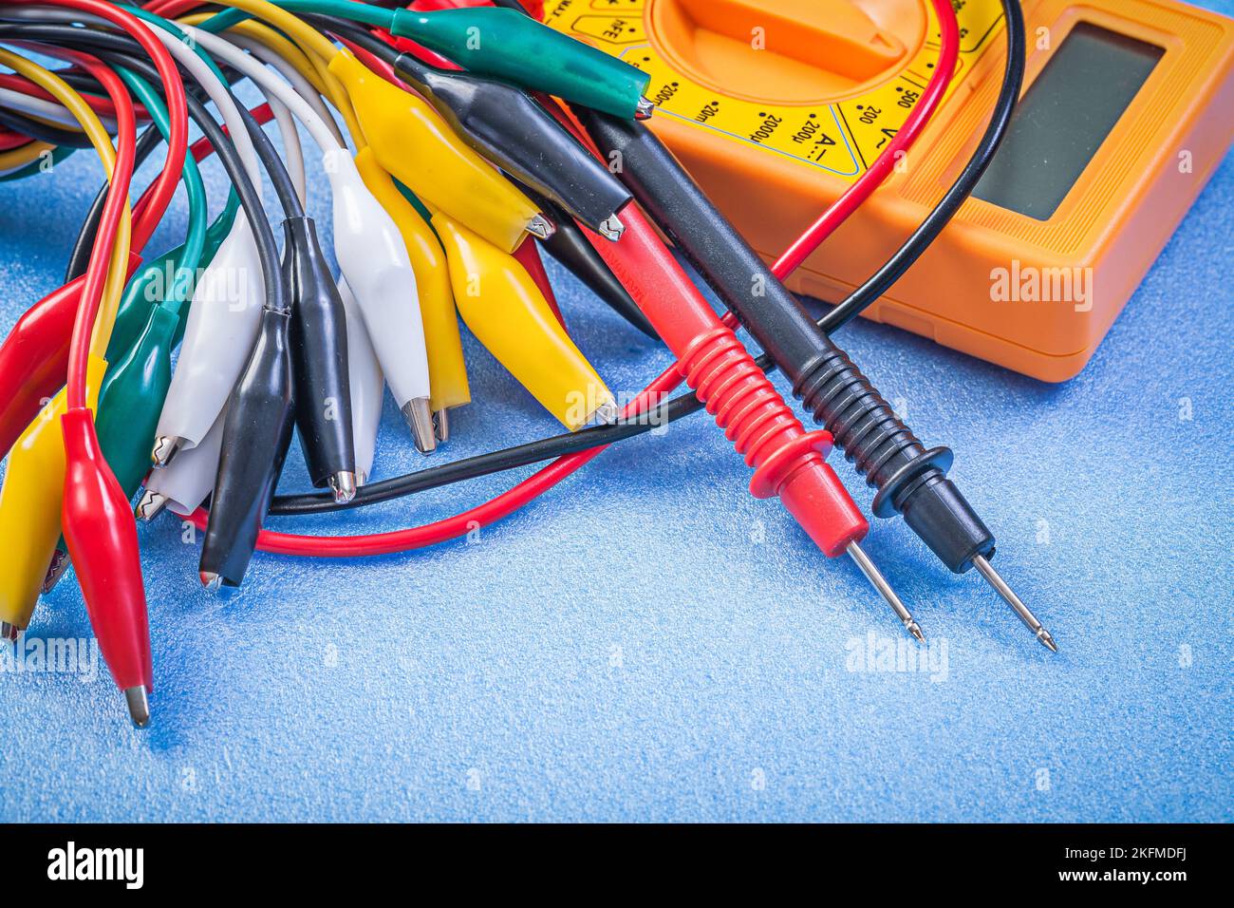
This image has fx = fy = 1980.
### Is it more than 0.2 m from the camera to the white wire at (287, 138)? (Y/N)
Y

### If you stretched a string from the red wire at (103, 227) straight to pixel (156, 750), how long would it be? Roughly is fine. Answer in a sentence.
The 3D distance between the red wire at (103, 227) and pixel (156, 750) comes to 0.08 m.

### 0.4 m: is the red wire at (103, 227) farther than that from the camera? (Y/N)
N

